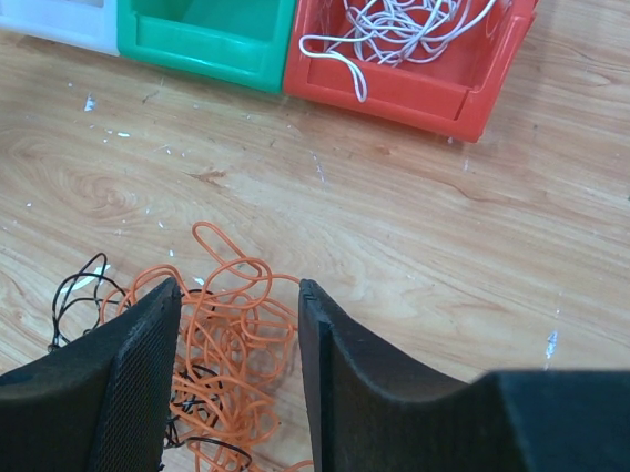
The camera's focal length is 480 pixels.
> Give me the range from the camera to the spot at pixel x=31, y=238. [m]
approximately 0.288m
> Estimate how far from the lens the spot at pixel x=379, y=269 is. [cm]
approximately 27.8cm
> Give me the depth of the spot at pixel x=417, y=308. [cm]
approximately 26.8cm
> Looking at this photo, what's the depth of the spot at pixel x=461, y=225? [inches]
approximately 11.4in
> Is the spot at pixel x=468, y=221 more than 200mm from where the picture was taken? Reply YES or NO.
YES
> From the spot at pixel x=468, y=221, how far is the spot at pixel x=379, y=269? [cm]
approximately 6.1cm
